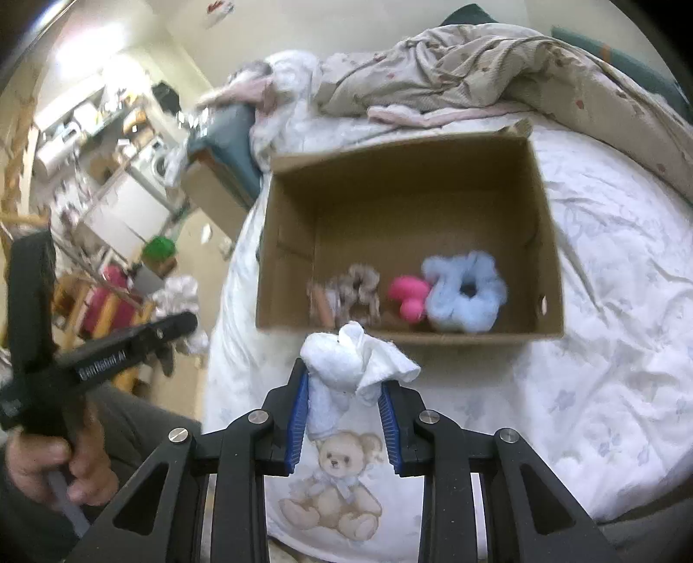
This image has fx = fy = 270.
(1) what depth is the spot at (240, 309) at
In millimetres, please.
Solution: 417 mm.
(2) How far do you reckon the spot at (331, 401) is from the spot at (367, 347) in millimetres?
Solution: 31 mm.
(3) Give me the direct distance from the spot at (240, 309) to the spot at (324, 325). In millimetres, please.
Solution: 181 mm.
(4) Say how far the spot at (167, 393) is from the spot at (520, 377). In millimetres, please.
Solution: 1433 mm.
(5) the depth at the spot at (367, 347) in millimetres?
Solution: 112 mm.
